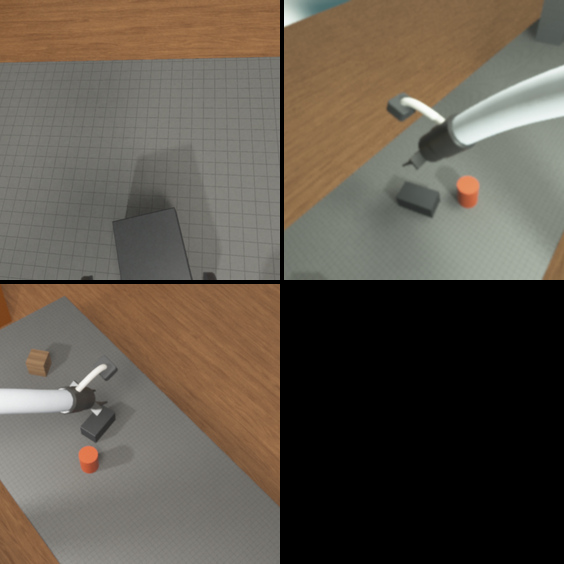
| estimated depth of the box at (151, 247) (inches) | 9 |
| point (127, 77) depth from viewpoint (inches) | 13 |
| point (127, 77) distance from the box at (151, 247) (inches) | 8 |
| estimated depth of point (265, 80) (inches) | 12 |
| measured depth of point (246, 273) (inches) | 9 |
| point (182, 124) depth from viewpoint (inches) | 12 |
